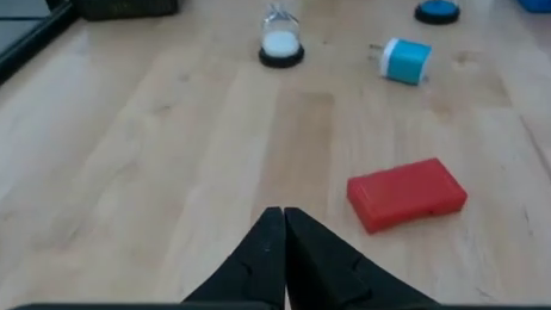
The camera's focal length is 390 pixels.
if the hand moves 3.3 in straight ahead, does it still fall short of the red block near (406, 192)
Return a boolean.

True

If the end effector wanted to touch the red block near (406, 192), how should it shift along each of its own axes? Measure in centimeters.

8.6 to the right / 4.5 down / 11.2 forward

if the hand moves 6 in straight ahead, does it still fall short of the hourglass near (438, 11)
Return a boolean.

True

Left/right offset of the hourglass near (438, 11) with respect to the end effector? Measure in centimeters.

19.5 to the right

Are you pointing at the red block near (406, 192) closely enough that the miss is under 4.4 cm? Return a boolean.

False

